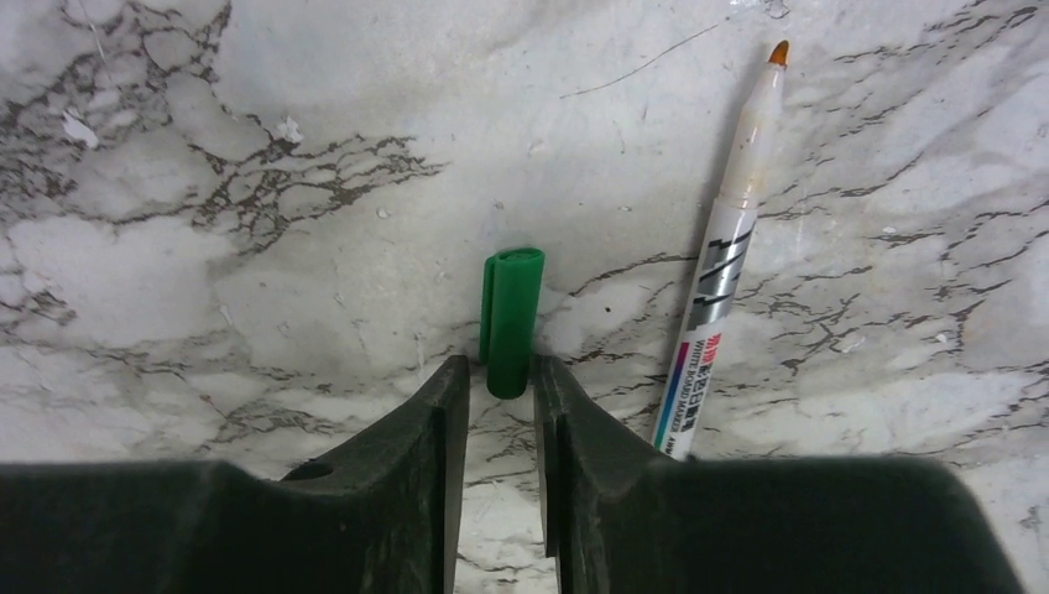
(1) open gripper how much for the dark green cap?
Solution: About 1.4 centimetres
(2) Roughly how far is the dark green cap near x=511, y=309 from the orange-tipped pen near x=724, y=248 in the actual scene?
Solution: About 5.3 centimetres
